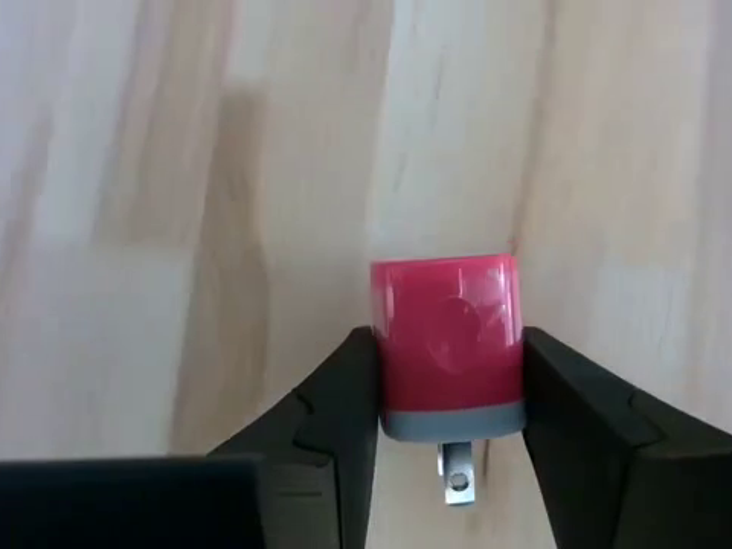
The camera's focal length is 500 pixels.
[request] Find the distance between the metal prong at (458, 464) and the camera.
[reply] 9.1 cm
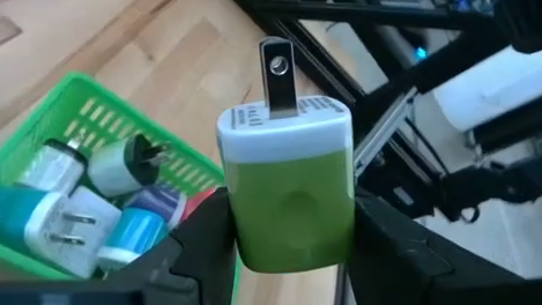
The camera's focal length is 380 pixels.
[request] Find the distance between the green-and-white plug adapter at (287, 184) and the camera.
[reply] 8.0 cm
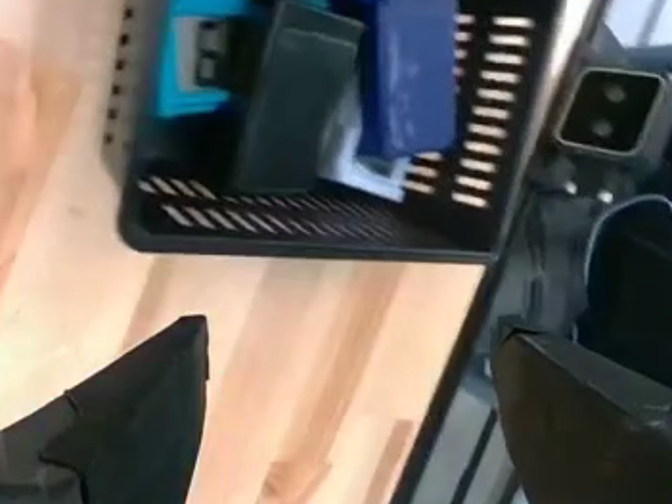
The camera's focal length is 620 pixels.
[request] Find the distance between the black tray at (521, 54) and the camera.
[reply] 23.1 cm
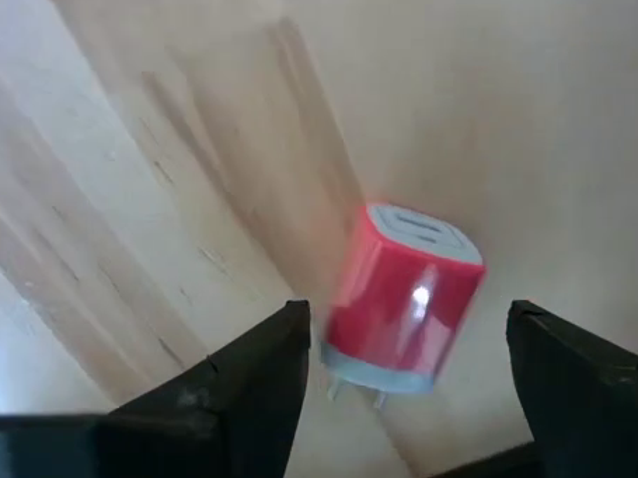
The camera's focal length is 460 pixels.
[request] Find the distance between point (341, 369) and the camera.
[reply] 10.4 cm
